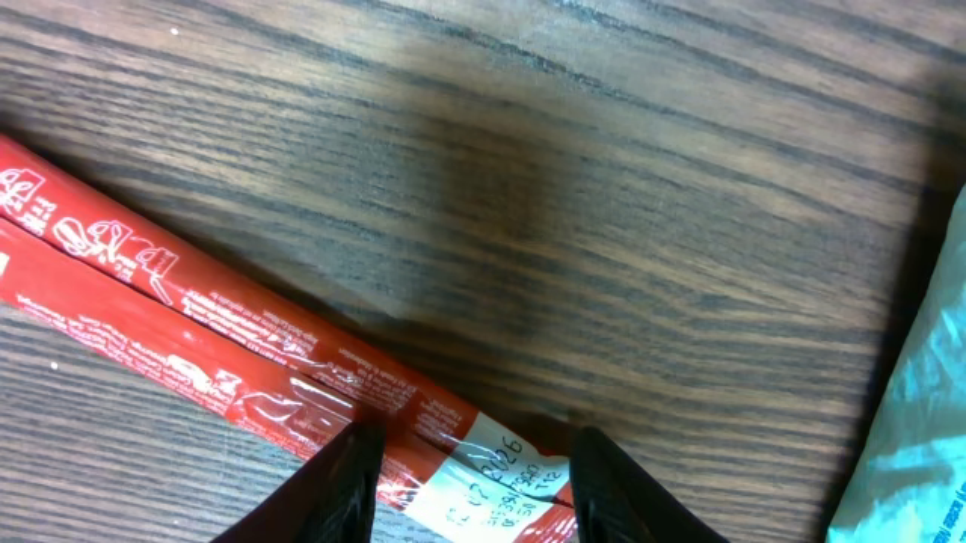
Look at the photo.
<question>Imagine a barrier running down the left edge of the frame. Which would be nearer to it sideways, the teal packet located at column 903, row 500 or the slim red stick packet located at column 249, row 389?
(A) the slim red stick packet
(B) the teal packet</question>
<answer>A</answer>
<question>From which side of the photo should a sideways-moving cover start so that the teal packet located at column 903, row 500 stays visible longer than the slim red stick packet located at column 249, row 389, right or left?
(A) left
(B) right</question>
<answer>A</answer>
<question>Measuring distance in pixels from the image's bottom edge, which of the slim red stick packet located at column 249, row 389 or the teal packet located at column 903, row 500 is closer?
(A) the teal packet
(B) the slim red stick packet</question>
<answer>A</answer>
